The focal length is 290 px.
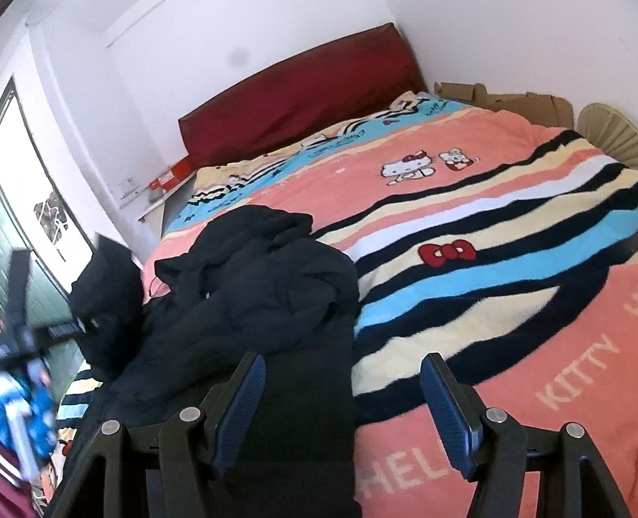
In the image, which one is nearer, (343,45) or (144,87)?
(343,45)

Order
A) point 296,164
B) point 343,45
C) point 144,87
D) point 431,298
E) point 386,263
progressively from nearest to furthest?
point 431,298 < point 386,263 < point 296,164 < point 343,45 < point 144,87

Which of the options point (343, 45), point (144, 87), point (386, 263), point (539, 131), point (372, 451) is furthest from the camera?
point (144, 87)

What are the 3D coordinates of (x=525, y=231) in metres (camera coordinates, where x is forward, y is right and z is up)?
(0.311, 0.268, 0.041)

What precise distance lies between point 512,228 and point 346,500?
1.208ft

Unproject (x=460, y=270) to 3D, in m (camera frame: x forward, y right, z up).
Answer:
(0.307, 0.162, -0.012)

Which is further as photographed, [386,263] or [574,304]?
[386,263]

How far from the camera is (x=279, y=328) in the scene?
308mm

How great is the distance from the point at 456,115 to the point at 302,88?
0.93 metres

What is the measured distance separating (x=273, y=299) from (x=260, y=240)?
23.0cm

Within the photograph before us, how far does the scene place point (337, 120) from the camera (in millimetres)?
1507

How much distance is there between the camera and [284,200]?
0.87 m

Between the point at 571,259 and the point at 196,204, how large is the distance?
152.9 centimetres

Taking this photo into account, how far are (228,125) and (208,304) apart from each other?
1494 millimetres

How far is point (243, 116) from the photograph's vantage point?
151.7cm

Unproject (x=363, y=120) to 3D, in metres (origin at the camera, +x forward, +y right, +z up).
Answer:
(1.264, 0.200, 0.662)

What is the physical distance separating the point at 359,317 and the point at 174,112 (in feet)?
6.44

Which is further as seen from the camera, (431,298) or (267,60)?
(267,60)

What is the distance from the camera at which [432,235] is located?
1.280ft

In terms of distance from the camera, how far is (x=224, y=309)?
14.30 inches

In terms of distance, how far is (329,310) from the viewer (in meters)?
0.32

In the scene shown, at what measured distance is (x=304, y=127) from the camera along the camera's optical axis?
1535 mm

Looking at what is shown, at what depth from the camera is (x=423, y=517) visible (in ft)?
0.39
